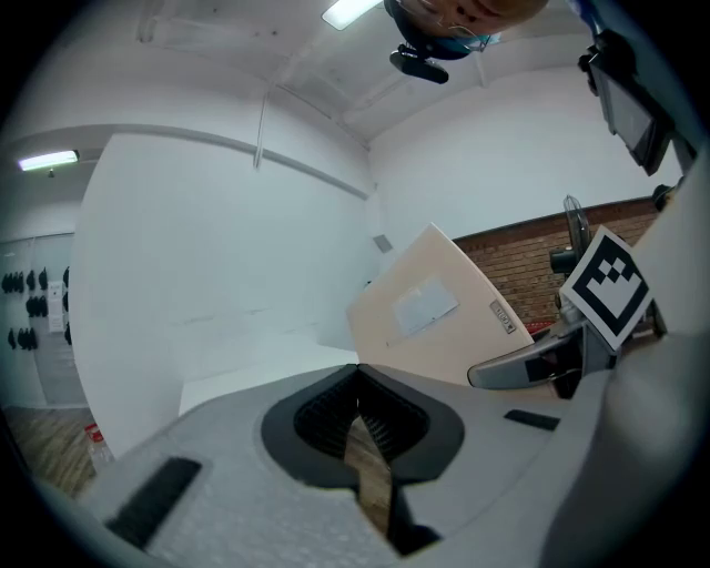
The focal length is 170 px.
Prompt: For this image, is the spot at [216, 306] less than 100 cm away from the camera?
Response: yep

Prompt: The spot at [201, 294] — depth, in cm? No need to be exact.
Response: 65 cm

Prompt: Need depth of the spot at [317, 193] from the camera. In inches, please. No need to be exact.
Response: 52 in

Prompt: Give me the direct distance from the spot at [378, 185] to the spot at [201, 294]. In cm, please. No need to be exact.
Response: 210 cm

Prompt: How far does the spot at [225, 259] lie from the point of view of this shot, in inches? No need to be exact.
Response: 30 in

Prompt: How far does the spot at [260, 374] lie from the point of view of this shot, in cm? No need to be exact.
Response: 77 cm

